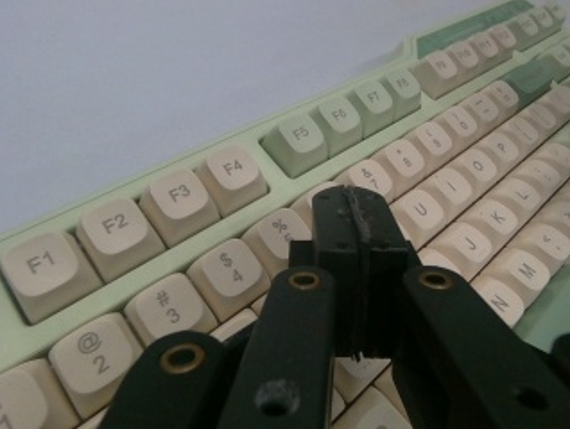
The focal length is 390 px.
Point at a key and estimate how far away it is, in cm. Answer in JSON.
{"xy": [47, 271], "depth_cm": 9.4}
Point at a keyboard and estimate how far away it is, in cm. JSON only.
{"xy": [527, 178], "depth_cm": 15.7}
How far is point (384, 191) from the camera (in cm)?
13.4
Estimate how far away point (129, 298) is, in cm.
10.3
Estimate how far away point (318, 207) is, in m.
0.095
